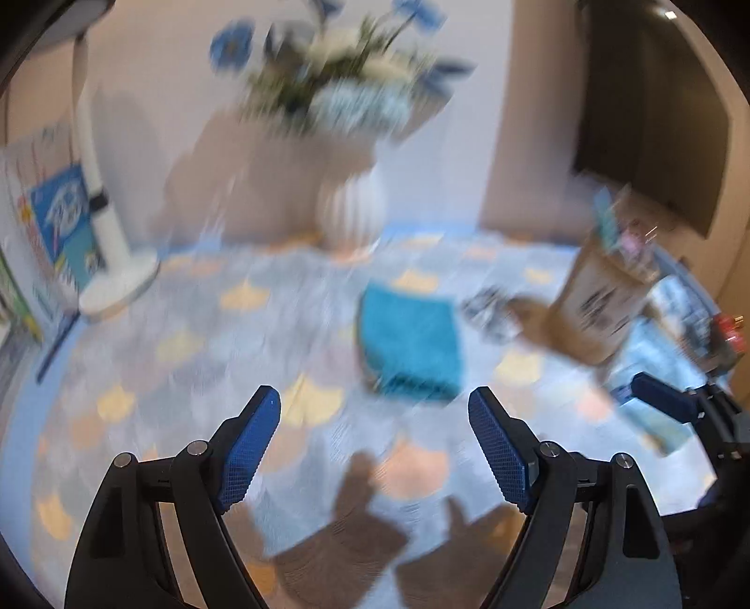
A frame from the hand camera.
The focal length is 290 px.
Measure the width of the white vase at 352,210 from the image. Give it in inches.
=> around 3.5 in
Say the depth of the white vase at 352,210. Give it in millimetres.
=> around 321 mm
